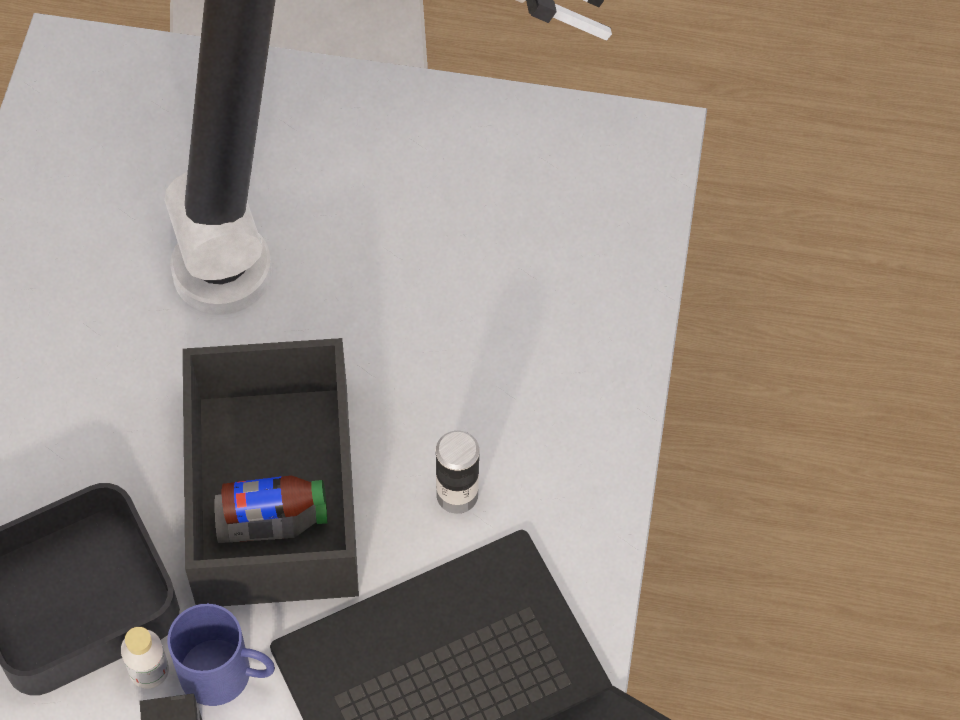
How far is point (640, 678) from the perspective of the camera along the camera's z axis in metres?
3.36

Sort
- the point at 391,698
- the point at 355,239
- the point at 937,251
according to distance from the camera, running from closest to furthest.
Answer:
the point at 391,698 < the point at 355,239 < the point at 937,251

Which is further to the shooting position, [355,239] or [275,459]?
[355,239]

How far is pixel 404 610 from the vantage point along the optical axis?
2447 millimetres

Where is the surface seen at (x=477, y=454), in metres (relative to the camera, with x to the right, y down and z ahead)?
(-0.003, 0.114, 2.420)

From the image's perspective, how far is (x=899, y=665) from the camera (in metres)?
3.38

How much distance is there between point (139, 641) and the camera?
2.33 meters

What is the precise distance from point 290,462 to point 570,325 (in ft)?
1.37

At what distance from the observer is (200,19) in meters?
3.46

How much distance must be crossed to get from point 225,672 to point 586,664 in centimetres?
43.5

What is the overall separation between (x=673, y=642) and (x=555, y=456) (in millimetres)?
932

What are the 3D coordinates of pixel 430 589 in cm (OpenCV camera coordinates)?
(-6.1, 28.2, 246.1)

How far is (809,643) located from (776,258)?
0.77m

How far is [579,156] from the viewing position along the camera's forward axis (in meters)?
2.80

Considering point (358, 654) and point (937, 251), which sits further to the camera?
point (937, 251)

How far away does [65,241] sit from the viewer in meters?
2.72

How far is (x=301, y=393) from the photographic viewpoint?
2604 mm
